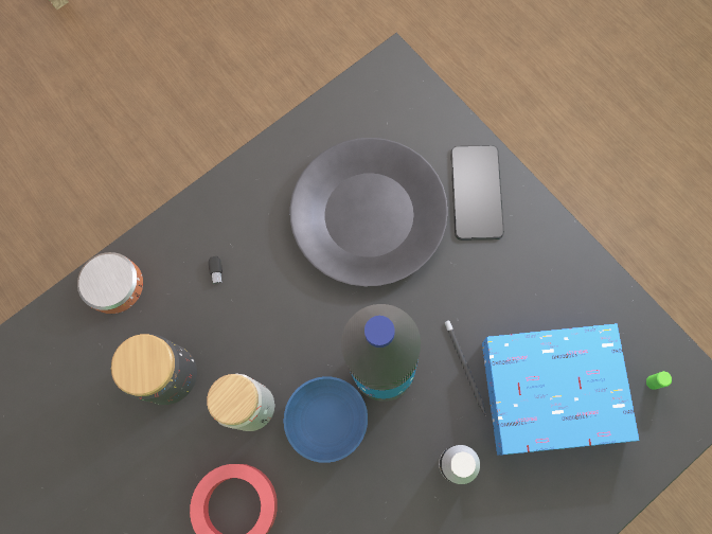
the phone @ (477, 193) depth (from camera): 106 centimetres
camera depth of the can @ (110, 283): 102 centimetres
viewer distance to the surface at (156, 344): 91 centimetres
